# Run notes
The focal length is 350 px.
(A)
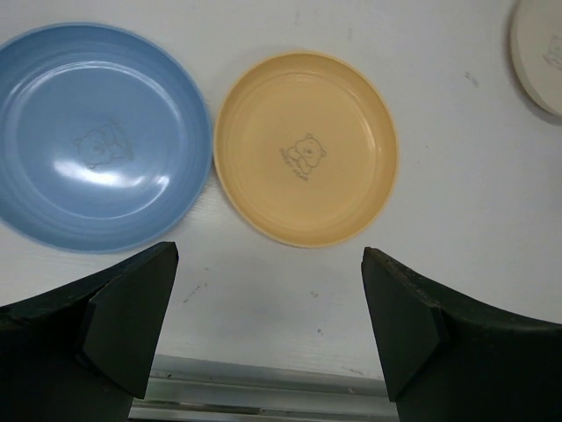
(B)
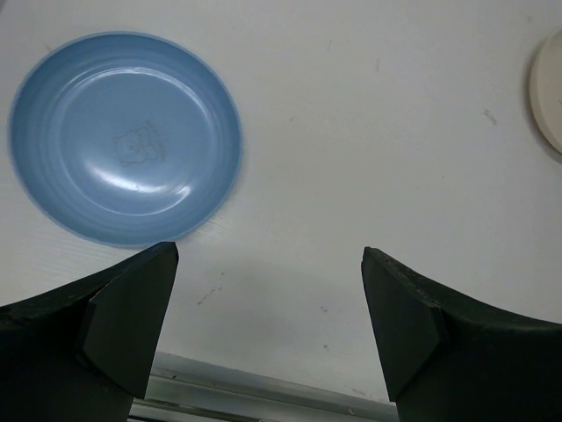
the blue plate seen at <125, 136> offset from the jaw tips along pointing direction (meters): 0.181
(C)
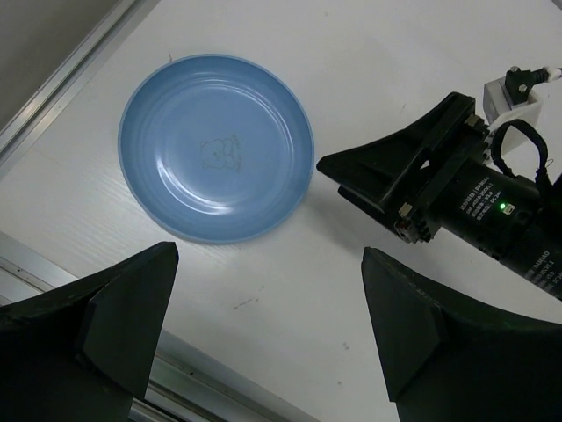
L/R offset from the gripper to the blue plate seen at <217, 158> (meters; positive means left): 0.064
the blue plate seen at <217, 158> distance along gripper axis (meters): 0.198
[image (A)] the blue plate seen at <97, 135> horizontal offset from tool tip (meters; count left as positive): 0.162
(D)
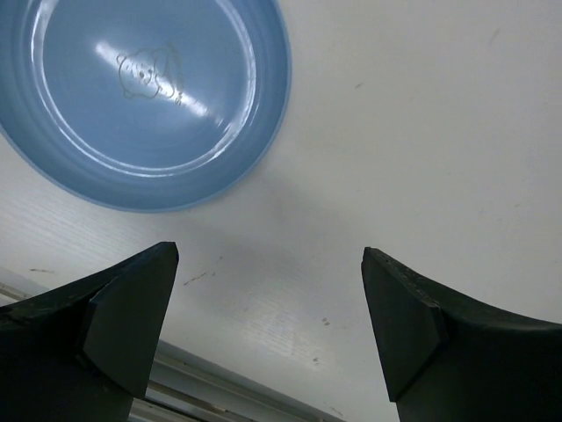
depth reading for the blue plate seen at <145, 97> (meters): 0.247
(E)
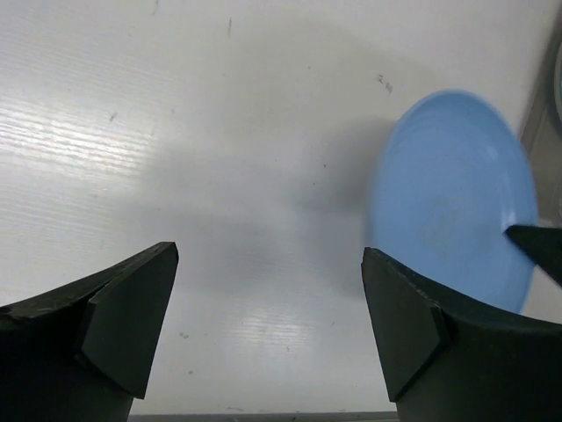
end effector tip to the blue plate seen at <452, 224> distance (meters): 0.194
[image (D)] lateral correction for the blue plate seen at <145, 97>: left
